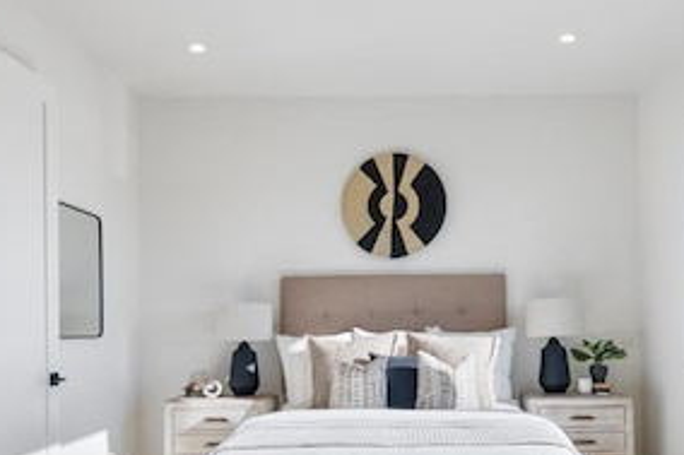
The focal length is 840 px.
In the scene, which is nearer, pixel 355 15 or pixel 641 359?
pixel 355 15

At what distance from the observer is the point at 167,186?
19.1 ft

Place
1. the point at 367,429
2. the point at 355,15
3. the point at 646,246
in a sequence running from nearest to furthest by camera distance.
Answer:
1. the point at 367,429
2. the point at 355,15
3. the point at 646,246

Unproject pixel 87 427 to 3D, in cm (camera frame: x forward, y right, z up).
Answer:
(469, -143, -113)

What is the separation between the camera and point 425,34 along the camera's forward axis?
15.2 ft

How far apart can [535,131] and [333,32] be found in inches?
71.1

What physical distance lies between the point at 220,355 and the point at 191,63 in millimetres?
1893

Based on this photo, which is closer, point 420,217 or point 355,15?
point 355,15

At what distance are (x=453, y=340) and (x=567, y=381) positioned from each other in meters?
0.87

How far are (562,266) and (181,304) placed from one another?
2596mm

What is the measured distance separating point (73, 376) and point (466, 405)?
2.16m

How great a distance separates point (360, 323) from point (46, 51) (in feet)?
8.03

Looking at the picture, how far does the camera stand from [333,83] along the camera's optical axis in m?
5.51

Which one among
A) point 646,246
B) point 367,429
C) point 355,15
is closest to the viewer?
point 367,429

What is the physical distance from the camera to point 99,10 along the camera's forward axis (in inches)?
173

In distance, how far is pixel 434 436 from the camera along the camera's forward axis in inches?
135

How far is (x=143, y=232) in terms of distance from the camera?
19.0 ft

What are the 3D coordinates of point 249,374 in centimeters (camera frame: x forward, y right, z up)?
(533, -59, -95)

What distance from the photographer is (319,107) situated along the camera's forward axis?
5825 millimetres

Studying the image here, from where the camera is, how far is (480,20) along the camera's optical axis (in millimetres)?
4419

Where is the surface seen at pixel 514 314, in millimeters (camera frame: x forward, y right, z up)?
(5600, 1174, -592)

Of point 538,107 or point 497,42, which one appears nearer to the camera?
point 497,42

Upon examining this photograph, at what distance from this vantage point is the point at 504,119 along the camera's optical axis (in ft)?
18.9
